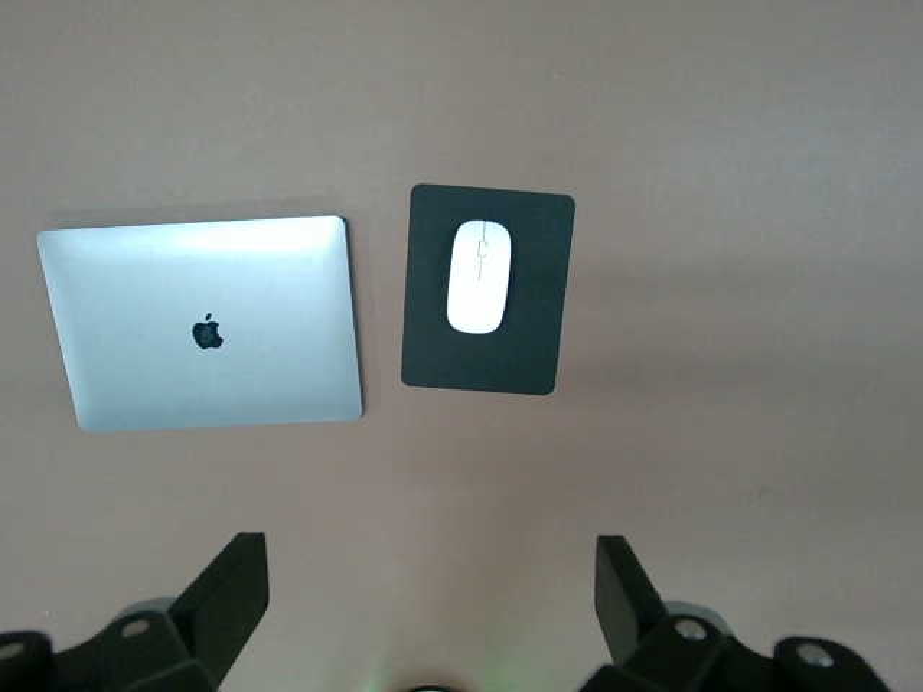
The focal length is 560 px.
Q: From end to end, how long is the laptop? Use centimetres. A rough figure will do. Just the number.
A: 31
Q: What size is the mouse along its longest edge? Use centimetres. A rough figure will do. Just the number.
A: 11
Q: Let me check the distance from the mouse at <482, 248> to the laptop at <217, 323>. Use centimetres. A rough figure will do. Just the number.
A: 28
